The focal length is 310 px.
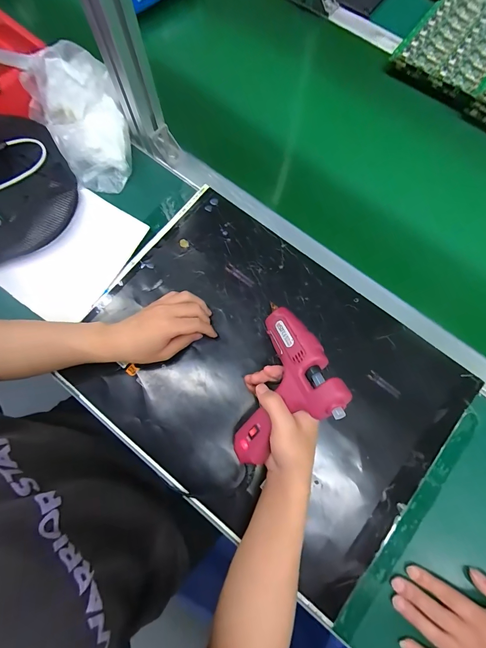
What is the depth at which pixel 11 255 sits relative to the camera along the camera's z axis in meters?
0.473

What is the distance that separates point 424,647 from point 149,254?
59.4 cm

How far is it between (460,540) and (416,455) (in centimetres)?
13.2

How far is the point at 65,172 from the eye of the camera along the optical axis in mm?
490

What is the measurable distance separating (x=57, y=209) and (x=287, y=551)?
570mm

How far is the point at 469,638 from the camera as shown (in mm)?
334

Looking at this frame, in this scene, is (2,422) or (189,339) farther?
(189,339)

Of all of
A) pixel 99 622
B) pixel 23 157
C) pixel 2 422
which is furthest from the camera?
pixel 23 157

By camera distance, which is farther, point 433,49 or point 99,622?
point 433,49

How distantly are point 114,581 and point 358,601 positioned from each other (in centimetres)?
27.9

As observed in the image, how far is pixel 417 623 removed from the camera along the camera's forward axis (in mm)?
349

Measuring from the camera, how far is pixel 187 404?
41.7 cm

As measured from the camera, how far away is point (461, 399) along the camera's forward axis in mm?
421

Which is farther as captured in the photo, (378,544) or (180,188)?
(180,188)

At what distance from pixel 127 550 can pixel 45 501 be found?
0.152 m

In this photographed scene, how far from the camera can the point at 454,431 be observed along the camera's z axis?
1.357ft

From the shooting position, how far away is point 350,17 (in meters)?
0.602

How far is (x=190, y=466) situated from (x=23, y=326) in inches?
11.06

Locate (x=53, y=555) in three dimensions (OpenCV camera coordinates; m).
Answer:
(-0.147, 0.180, 0.242)

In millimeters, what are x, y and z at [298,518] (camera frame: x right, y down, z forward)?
(59, 204, 326)

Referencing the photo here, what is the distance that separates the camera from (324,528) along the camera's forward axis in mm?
380

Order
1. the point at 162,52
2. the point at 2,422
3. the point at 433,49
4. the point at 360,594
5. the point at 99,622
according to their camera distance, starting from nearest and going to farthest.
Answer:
the point at 99,622 → the point at 2,422 → the point at 360,594 → the point at 433,49 → the point at 162,52

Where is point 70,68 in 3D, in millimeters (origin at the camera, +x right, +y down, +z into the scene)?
(-252, -374, 454)
